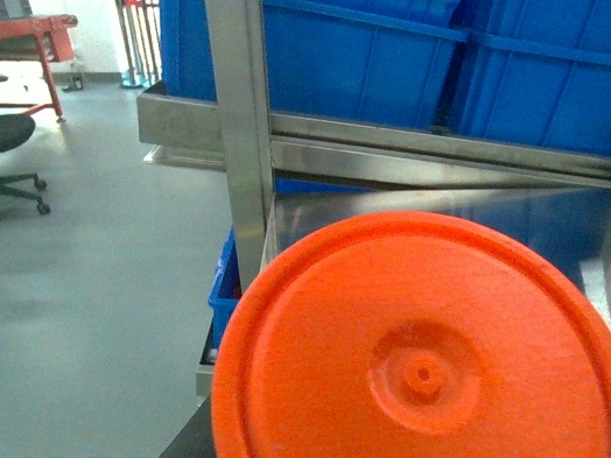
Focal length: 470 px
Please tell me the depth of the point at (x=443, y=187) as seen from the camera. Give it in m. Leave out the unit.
0.707
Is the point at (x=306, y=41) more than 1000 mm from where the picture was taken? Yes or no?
No.
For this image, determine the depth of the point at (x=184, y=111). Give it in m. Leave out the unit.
0.691
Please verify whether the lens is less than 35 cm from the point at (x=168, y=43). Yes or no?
No.
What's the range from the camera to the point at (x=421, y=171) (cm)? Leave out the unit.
69.6
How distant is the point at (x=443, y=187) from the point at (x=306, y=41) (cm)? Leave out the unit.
30.3
